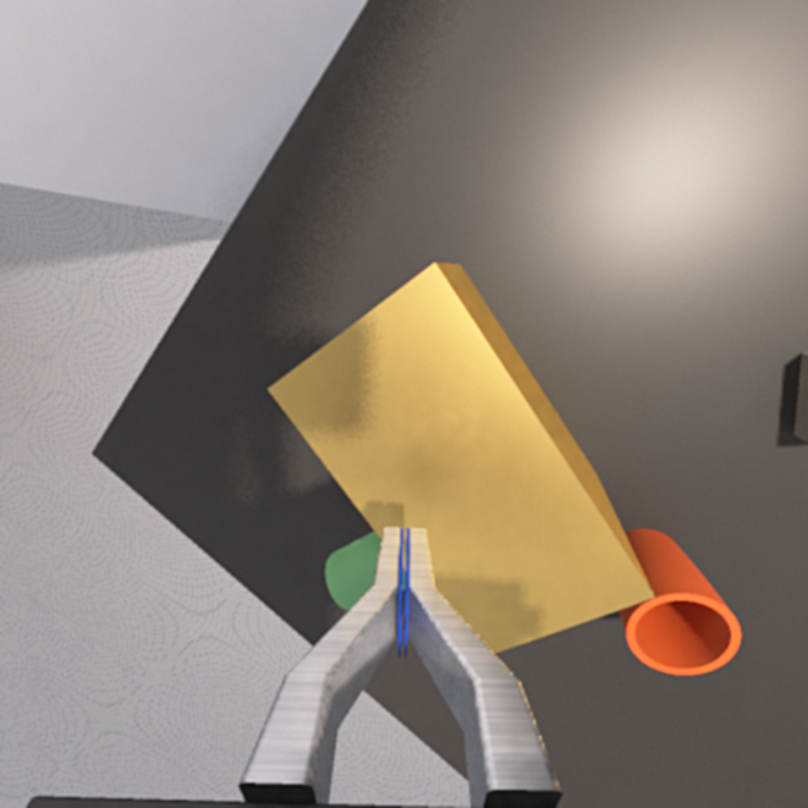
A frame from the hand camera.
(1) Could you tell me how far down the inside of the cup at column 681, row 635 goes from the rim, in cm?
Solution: 5.3 centimetres
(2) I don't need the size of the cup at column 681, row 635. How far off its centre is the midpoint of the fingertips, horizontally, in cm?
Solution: 13.8 centimetres
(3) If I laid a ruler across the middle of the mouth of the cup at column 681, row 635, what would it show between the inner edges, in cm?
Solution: 3.9 centimetres
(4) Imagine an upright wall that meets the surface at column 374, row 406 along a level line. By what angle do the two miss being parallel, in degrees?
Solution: 90°
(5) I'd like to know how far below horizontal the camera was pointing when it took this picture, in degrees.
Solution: 69°
